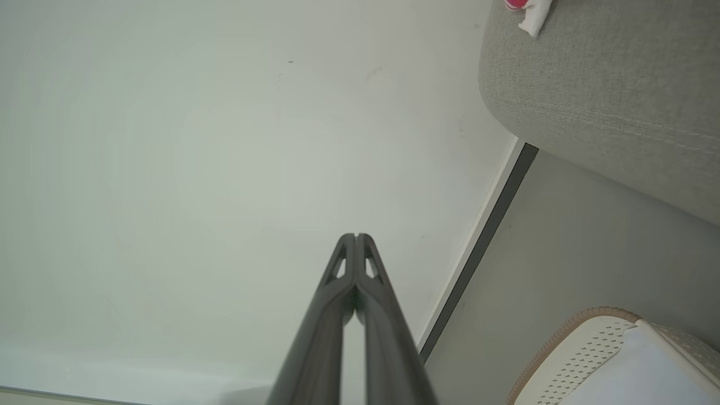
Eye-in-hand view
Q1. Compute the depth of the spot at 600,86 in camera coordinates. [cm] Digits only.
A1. 18.0

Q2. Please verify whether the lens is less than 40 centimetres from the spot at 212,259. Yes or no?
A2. no

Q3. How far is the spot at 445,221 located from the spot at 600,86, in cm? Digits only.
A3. 56.4

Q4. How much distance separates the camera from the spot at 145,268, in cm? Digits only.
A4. 72.2

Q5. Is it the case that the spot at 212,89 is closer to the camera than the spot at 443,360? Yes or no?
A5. yes

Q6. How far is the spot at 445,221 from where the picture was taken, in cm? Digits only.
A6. 73.2

